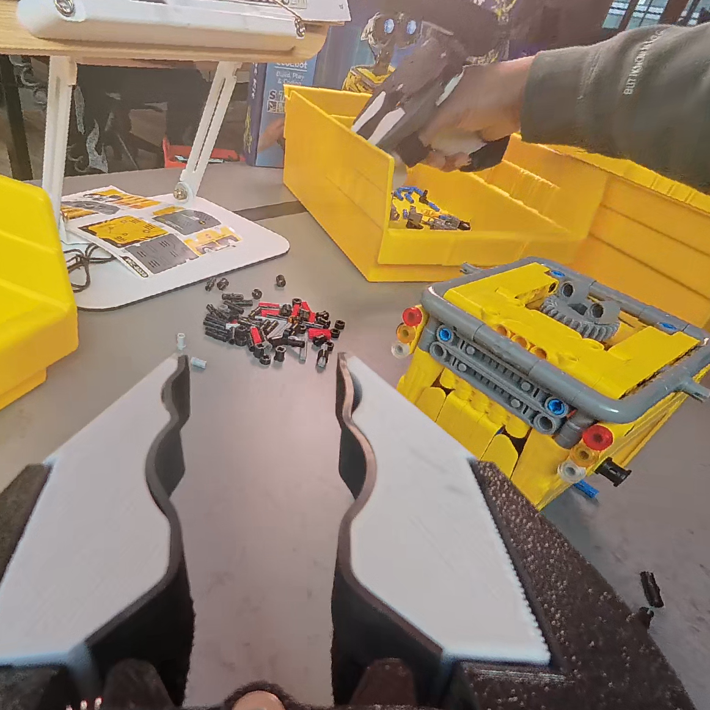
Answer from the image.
I want to know how far point <93, 148> is from point <476, 43>. I need it in cm. 227.7 centimeters
Which one is closer to the lens, point <426, 180> or point <75, 266>, in this image? Point <75, 266>
Work out whether point <476, 43> or point <93, 148> is the more distant one. Point <93, 148>
Measure how far point <426, 180> and point <232, 3> are from each other. I need it in cm. 38.4 centimeters
Figure out whether point <523, 671> or point <54, 2> is nearer the camera. Point <523, 671>
Tell me the distance from the viewpoint to point <232, 3>. I need it in cm. 35.2 centimeters
